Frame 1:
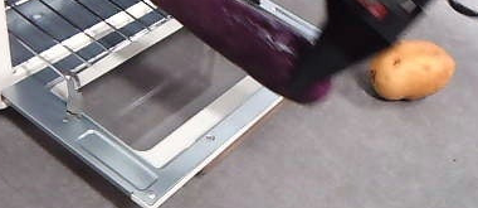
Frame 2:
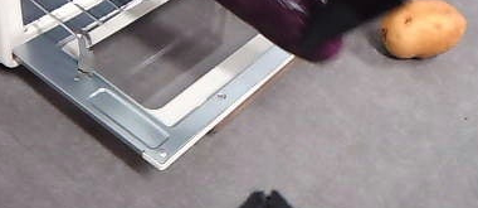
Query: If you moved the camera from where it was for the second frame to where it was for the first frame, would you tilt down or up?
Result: Up.
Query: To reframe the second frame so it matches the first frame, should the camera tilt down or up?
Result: Up.
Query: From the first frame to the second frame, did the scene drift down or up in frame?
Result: Up.
